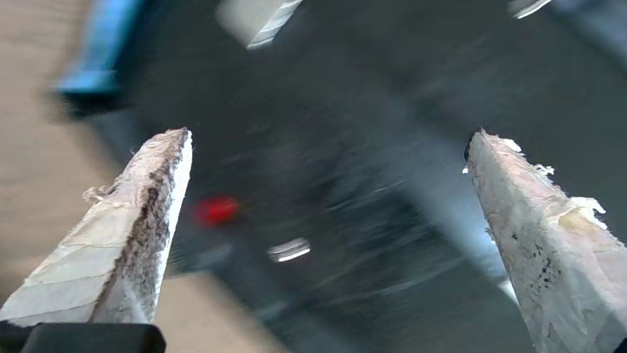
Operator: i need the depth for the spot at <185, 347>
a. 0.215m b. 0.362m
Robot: b
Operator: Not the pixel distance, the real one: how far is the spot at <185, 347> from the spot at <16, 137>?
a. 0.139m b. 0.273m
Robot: b
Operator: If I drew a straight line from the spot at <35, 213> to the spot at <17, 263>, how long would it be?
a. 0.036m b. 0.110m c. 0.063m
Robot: c
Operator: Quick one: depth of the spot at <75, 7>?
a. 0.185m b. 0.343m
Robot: b
